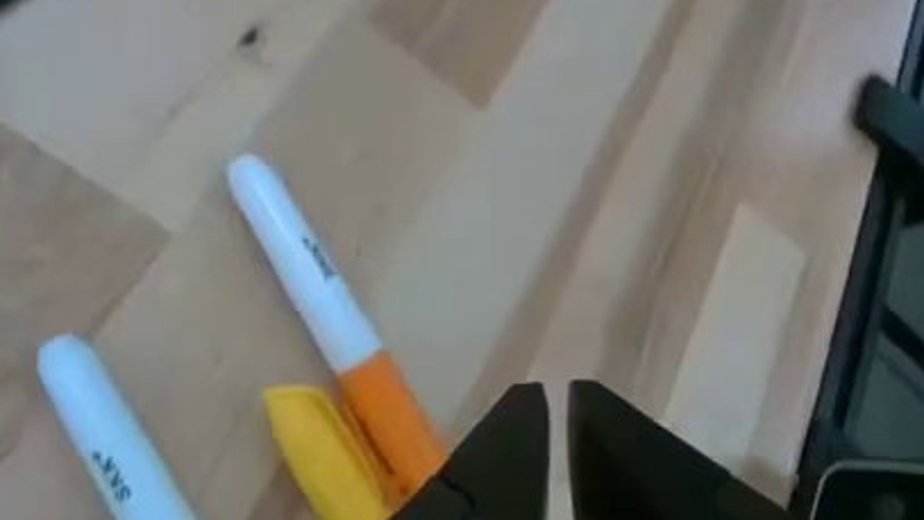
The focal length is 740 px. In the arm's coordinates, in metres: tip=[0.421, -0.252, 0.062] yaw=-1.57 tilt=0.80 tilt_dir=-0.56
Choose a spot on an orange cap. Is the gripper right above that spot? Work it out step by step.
Orange cap: pixel (389, 421)
Going straight down, the gripper lands at: (415, 451)
Error right in the picture ≈ -0.006 m
Error up in the picture ≈ 0.006 m
Picture right, in the arm's axes = (cos(yaw), sin(yaw)) = (cos(-1.57), sin(-1.57)) = (0.001, -1.000)
Picture up, in the arm's axes = (-sin(yaw), cos(yaw)) = (1.000, 0.001)
Move = error right × picture right + error up × picture up = -0.006 × (0.001, -1.000) + 0.006 × (1.000, 0.001) = (0.006, 0.006) m
New position = tip + move = (0.421, -0.252) + (0.006, 0.006) = (0.427, -0.246) m
Length of the move = √(0.006² + 0.006²) = 0.008 m
Lined up (within 0.02 m)? 0.008 < 0.02, so yes
